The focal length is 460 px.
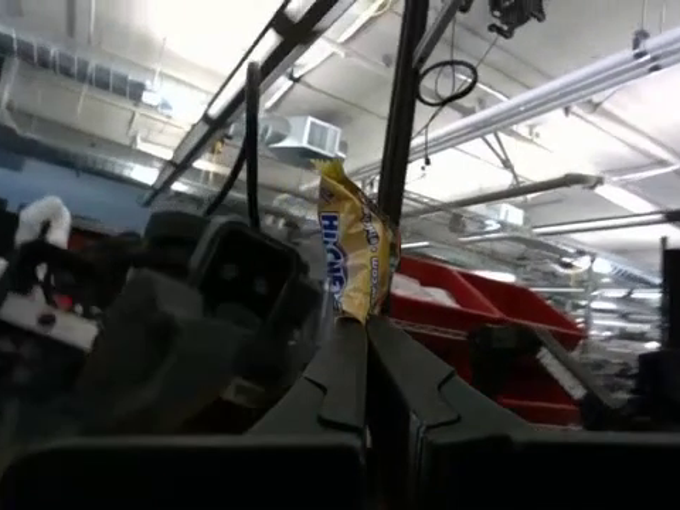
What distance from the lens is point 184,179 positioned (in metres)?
4.65

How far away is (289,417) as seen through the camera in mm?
61

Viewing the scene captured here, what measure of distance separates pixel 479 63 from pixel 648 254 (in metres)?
3.08

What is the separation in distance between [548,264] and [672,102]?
7.049 ft

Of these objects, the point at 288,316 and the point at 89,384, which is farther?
the point at 288,316

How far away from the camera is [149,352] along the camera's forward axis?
0.16m

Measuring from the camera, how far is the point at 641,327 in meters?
4.63

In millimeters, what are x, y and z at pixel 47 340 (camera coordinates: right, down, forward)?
(-109, 32, 162)

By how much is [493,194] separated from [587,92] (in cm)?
167.7

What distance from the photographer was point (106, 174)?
14.850 ft

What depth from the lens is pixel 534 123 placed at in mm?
3603

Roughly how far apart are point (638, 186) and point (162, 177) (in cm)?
433.2

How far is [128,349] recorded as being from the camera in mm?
159

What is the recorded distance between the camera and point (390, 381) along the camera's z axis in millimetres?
76

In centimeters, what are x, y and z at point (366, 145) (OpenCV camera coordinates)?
(23.2, -100.3, 422.6)

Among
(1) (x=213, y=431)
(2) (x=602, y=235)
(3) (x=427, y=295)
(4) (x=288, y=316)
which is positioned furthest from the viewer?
(2) (x=602, y=235)

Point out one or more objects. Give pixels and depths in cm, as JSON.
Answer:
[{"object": "yellow wrapped candy", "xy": [352, 255], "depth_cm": 11.2}]

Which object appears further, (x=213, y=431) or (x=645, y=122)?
(x=645, y=122)
